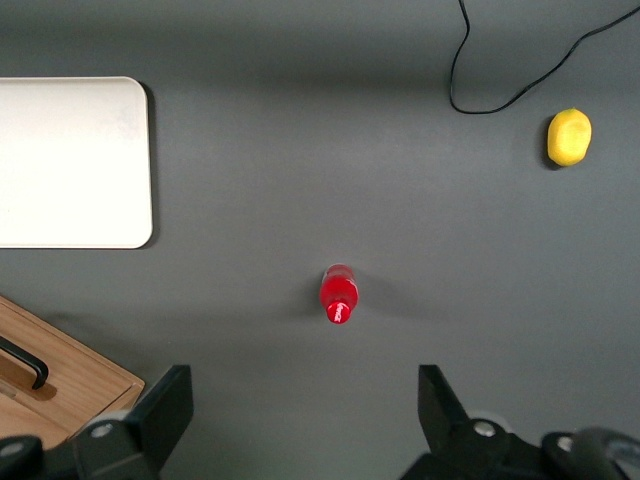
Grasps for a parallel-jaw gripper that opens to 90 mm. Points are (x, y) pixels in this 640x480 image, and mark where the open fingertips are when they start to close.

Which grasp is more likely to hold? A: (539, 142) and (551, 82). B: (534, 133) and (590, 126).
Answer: B

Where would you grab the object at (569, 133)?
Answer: [[563, 109], [566, 168]]

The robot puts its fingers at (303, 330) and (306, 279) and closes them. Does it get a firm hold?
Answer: No

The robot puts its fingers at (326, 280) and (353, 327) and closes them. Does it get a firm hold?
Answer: Yes

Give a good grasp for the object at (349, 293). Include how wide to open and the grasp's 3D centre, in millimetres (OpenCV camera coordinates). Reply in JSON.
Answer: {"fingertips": [[314, 290], [367, 316]], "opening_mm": 72, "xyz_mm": [19, 76, 465]}

